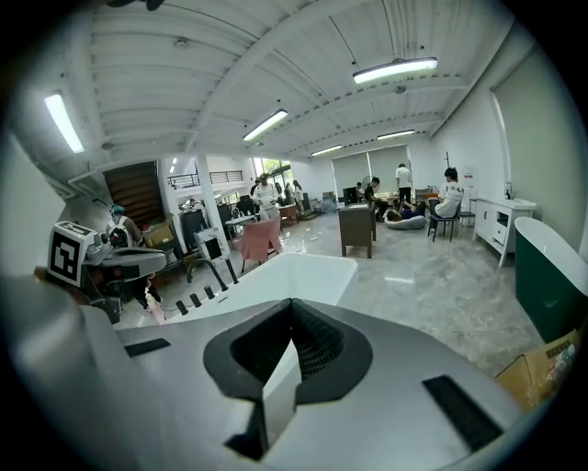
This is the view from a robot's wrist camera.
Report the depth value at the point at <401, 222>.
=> 2.59 metres
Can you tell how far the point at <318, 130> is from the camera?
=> 3.46 metres
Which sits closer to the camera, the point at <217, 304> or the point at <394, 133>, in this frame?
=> the point at <217, 304>
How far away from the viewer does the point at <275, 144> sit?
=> 4.09 metres
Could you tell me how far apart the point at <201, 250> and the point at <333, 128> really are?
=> 4.74 metres
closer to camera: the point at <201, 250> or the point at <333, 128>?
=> the point at <201, 250>
